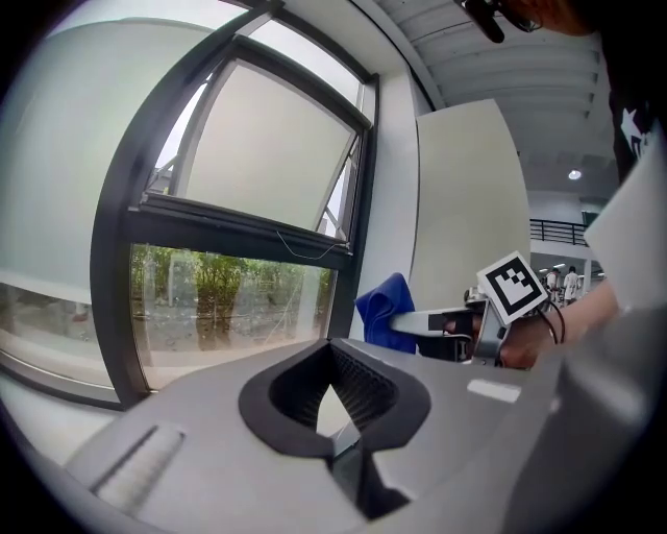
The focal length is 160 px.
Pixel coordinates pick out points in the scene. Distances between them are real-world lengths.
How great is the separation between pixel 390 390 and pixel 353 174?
0.905 m

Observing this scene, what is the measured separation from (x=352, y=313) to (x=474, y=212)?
26.73 inches

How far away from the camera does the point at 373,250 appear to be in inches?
28.98

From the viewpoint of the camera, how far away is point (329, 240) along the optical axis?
67.5 cm

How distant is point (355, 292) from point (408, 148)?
2.516 ft

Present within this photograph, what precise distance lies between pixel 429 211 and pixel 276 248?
1.963ft

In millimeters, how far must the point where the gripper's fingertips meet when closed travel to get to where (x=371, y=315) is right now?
106

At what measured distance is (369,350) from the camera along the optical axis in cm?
8.7

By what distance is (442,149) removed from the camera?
1.608 ft

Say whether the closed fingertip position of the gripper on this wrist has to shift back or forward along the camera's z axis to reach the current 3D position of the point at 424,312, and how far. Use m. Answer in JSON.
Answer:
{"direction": "forward", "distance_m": 0.061}

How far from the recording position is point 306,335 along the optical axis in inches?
35.22

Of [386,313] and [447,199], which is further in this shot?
[447,199]

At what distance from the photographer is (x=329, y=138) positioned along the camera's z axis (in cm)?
72.1

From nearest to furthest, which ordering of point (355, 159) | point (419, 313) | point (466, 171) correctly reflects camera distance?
point (419, 313) → point (466, 171) → point (355, 159)

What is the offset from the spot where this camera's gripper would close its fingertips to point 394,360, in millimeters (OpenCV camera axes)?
(25, -4, -37)

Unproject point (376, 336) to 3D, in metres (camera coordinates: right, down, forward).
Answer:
(0.062, 0.096, 0.202)

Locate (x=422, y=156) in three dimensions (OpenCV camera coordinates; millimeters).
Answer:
(405, -491, 561)

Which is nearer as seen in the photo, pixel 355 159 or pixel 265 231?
pixel 265 231

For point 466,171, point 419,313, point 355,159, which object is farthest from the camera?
point 355,159

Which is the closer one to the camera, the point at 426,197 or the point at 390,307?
the point at 390,307

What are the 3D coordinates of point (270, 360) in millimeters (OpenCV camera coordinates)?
(-33, 50, 74)

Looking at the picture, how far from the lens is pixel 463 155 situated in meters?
0.429

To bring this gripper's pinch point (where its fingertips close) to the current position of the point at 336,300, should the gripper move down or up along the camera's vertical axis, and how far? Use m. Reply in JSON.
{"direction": "down", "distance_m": 0.133}

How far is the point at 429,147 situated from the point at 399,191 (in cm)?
25.1

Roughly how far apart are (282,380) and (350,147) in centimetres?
104.7

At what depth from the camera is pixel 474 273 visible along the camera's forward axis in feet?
1.342

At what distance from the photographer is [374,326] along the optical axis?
0.203 metres
